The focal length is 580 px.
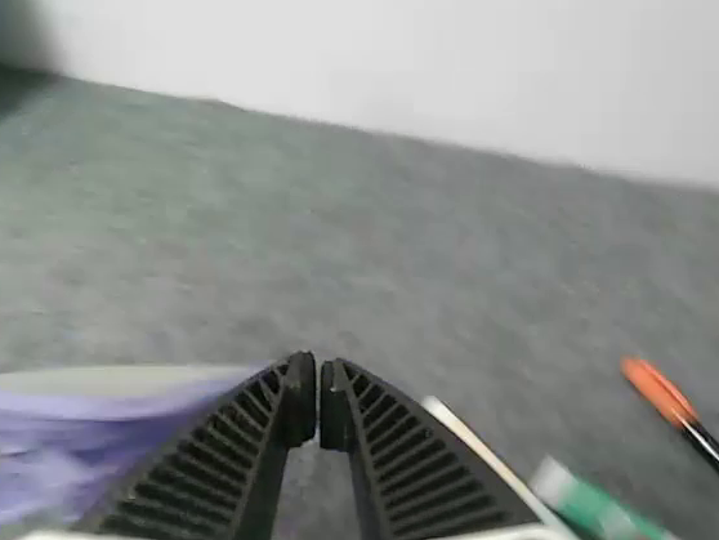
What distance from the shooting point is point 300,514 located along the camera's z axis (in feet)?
0.973

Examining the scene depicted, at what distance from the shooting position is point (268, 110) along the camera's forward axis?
53.5cm

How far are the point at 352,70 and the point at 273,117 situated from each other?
0.284 feet

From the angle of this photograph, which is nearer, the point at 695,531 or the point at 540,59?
the point at 695,531

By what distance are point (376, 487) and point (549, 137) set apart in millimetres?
428

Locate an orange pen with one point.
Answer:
[680,425]

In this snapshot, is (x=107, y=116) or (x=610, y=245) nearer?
(x=610, y=245)

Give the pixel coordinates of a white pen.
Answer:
[468, 437]

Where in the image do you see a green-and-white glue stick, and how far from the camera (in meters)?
[603, 514], 0.276 meters

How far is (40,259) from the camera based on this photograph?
41.9 cm

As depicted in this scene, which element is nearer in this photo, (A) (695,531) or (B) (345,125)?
(A) (695,531)

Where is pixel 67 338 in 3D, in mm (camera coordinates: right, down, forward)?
(-185, 43, 373)

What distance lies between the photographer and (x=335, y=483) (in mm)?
305

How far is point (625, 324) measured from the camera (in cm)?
35.7

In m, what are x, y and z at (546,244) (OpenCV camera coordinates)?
(0.130, -0.018, 0.402)

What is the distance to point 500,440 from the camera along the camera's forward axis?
12.38 inches

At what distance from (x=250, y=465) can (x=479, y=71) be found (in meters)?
0.408

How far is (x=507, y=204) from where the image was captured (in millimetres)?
429

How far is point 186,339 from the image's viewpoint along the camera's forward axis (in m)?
0.367

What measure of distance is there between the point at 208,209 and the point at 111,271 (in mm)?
83
